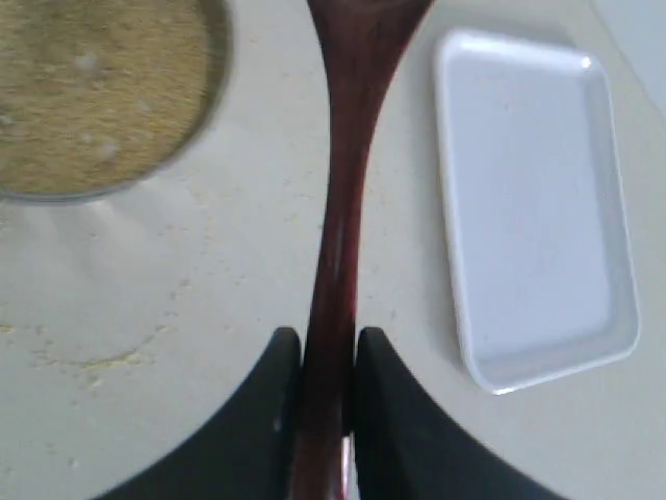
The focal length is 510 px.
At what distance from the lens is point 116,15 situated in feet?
0.76

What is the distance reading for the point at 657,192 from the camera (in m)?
0.49

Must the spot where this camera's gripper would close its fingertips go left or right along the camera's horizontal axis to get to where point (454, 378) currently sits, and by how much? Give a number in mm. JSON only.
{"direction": "right", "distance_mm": 83}

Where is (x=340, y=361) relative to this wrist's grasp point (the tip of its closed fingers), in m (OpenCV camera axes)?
(0.003, -0.004, -0.014)

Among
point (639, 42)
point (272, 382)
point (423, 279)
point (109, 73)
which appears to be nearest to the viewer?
point (272, 382)

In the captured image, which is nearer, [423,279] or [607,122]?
[423,279]

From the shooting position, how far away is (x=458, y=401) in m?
0.34

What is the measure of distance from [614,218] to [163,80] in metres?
0.38

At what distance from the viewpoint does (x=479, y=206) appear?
37.1cm

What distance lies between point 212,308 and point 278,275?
41mm

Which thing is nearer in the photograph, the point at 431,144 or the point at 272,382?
the point at 272,382

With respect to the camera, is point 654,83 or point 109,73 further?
point 654,83

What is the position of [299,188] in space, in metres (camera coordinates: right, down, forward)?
(-0.019, -0.024, 0.304)

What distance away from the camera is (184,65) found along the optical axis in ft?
0.77

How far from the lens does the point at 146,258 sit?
259mm

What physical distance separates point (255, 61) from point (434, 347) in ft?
0.69

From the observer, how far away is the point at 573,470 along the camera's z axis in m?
0.39

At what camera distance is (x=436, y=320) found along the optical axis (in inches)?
13.49

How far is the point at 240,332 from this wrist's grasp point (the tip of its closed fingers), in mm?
167

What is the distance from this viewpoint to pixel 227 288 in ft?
0.91

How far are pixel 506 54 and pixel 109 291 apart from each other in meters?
0.33

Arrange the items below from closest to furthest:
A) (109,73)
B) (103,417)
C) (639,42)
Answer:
(109,73), (103,417), (639,42)

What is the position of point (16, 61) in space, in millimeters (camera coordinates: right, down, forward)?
(-123, -65, 202)

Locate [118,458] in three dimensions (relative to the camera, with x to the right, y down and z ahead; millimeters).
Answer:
(-100, 108, 243)

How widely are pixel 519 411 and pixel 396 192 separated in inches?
7.12

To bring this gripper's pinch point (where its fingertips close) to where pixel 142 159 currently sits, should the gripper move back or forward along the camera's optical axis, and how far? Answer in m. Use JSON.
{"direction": "forward", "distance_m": 0.090}

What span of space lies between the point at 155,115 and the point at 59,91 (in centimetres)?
3.7
